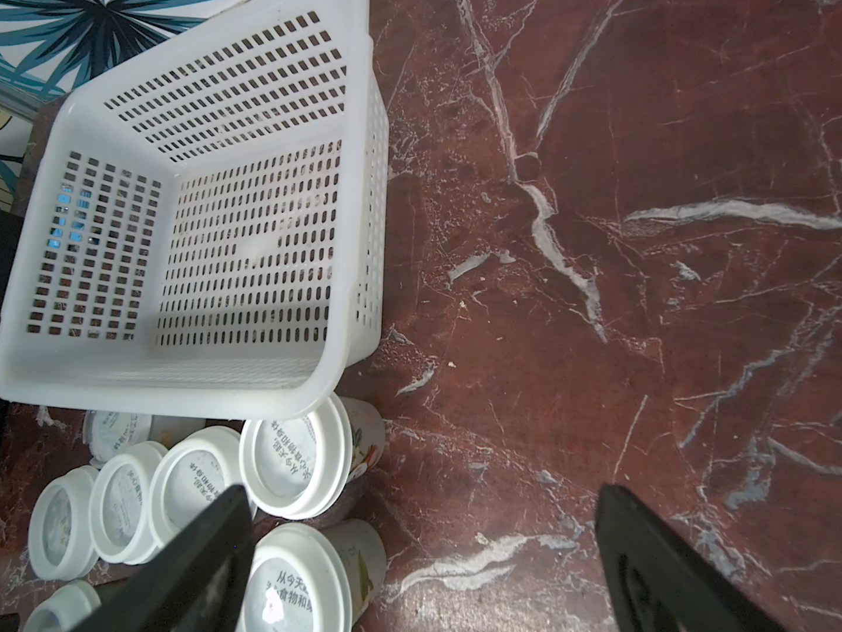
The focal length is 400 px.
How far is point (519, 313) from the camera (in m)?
0.267
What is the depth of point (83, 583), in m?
0.288
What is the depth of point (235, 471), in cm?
23.9
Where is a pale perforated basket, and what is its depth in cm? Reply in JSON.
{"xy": [160, 388], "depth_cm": 24.3}
